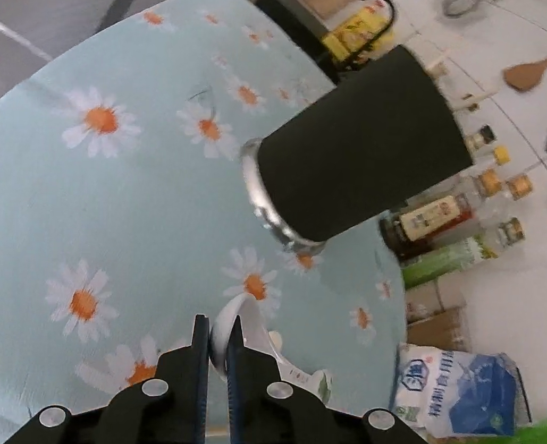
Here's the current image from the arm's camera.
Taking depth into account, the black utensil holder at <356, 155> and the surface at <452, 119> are 7.2 cm apart.
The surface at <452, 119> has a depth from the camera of 18.2 cm.
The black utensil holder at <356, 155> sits 21.8 cm from the camera.
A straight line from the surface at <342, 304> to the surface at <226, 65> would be 28.3 cm long.
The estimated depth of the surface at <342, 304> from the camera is 30.0 cm.
